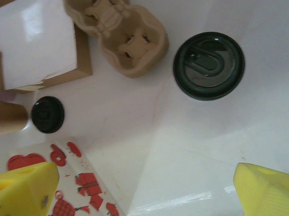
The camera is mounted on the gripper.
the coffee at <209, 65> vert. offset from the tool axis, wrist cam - 2.2 cm up
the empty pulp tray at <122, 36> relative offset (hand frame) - 4.3 cm to the left, 4.5 cm up, 27.7 cm forward
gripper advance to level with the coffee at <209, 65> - 14.6 cm
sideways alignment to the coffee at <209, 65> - 7.6 cm to the right
